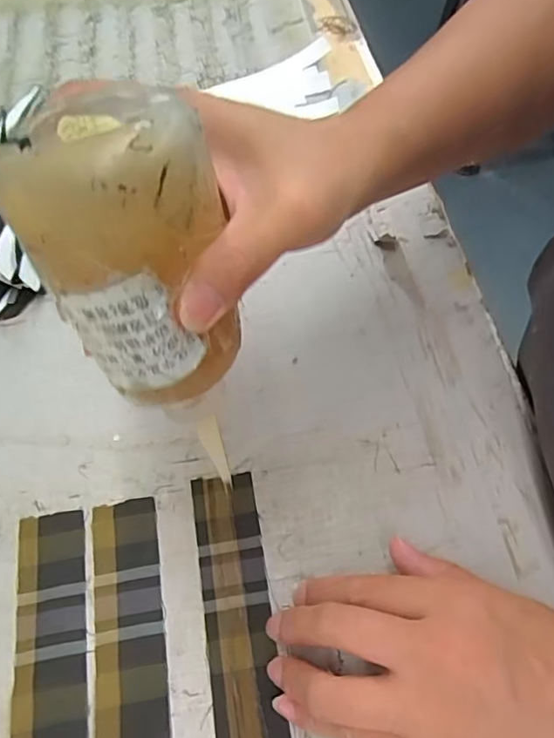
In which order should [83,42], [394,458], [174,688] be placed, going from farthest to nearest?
[83,42]
[394,458]
[174,688]

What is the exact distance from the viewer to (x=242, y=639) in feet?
0.805

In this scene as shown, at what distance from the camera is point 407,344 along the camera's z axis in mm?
342

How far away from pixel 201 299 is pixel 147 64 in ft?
1.297

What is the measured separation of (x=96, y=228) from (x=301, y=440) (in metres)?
0.173

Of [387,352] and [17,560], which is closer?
[17,560]

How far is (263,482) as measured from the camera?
0.293 m

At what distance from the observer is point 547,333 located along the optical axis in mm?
269

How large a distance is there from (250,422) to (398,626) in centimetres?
14.3

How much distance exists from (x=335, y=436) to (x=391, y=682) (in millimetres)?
141

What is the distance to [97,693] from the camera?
0.755 feet

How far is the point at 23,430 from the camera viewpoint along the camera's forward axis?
31.1 centimetres

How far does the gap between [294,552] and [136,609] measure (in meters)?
0.080

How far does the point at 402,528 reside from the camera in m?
0.274

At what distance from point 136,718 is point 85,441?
0.143 m

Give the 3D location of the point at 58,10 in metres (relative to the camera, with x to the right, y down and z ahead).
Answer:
(-0.194, -0.312, 0.559)

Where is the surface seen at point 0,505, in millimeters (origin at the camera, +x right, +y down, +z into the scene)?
(-142, 72, 284)

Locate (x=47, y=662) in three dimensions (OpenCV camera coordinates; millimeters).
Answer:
(-103, 133, 238)

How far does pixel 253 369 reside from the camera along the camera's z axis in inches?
12.91

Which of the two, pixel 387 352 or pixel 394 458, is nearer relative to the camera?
pixel 394 458

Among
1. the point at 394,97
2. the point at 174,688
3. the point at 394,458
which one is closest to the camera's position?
the point at 174,688

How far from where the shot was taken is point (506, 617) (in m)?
0.196

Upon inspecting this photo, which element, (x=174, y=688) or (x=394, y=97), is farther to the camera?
(x=394, y=97)
